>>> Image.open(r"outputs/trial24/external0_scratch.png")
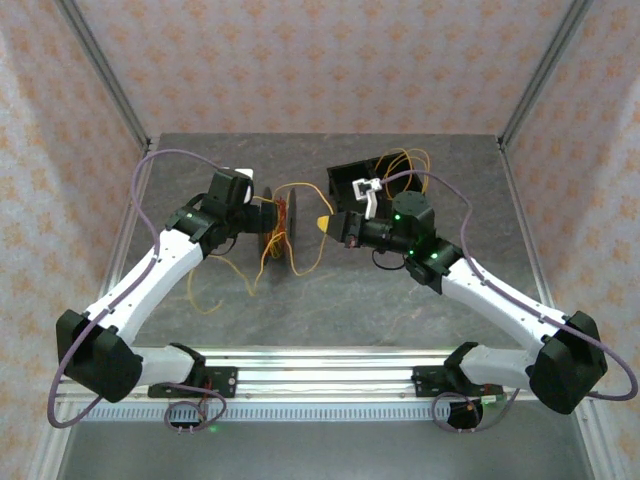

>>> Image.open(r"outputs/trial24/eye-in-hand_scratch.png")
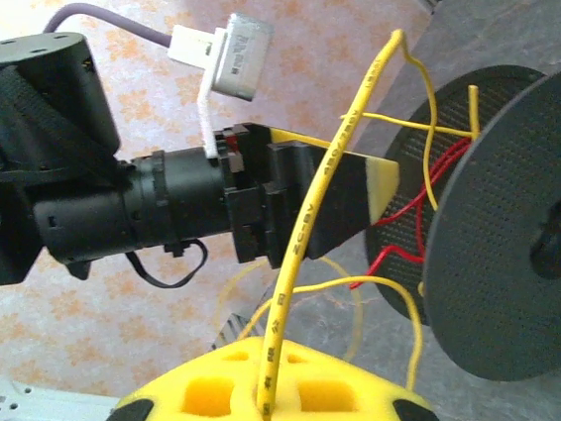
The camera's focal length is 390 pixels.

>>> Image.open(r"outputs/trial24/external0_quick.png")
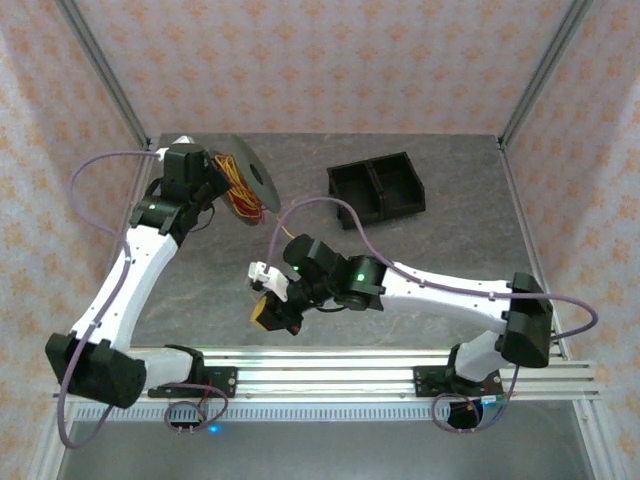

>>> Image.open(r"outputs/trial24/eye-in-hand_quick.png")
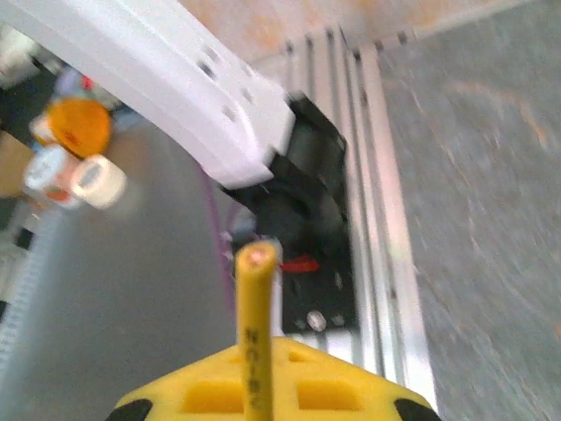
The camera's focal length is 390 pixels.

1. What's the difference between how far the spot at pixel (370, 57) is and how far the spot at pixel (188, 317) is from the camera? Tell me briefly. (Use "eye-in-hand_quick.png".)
Approximately 3.3 inches.
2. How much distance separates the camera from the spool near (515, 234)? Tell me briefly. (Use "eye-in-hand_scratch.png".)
Maybe 8.4 inches.
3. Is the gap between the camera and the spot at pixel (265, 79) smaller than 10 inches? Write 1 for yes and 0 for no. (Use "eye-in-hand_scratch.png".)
0
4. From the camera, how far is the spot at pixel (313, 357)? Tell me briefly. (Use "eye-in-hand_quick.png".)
Looks like 3.2 inches.
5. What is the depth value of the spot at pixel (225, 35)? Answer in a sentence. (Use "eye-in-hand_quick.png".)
The spot at pixel (225, 35) sits about 21.6 inches away.
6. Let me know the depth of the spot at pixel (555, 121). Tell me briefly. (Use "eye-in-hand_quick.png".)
About 13.5 inches from the camera.
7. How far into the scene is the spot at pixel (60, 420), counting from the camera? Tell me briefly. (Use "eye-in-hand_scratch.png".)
Looks like 14.5 inches.
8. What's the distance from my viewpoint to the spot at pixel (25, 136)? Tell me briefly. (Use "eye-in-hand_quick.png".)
Looks like 31.1 inches.
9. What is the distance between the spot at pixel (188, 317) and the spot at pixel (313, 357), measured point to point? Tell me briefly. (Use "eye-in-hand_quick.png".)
Around 13.7 inches.
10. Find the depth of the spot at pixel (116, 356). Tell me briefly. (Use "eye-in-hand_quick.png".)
Approximately 16.3 inches.
